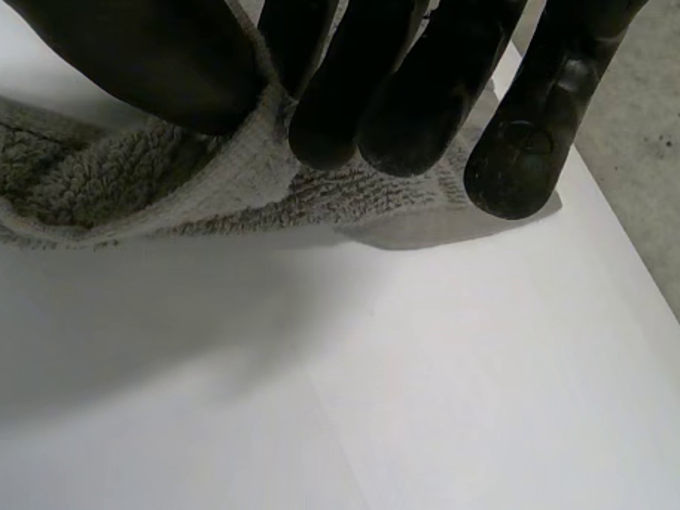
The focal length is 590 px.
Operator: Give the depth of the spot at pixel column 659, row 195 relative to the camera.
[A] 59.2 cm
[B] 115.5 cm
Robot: [A]
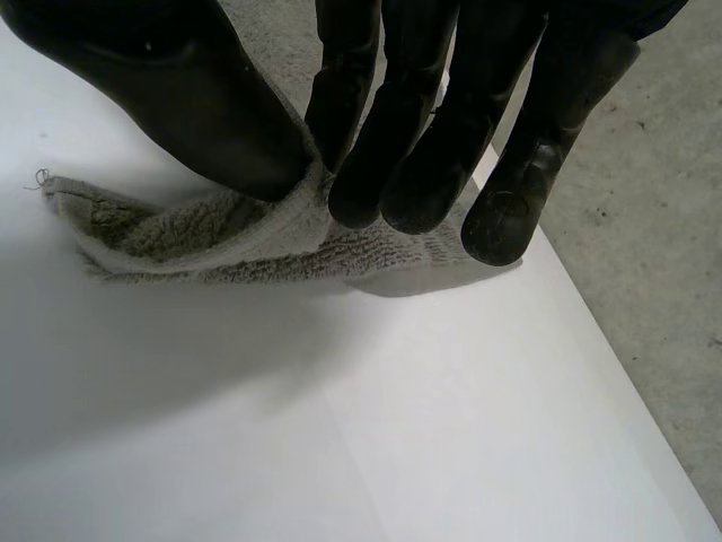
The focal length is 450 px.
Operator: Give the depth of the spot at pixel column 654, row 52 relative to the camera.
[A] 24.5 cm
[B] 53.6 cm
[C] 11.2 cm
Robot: [B]
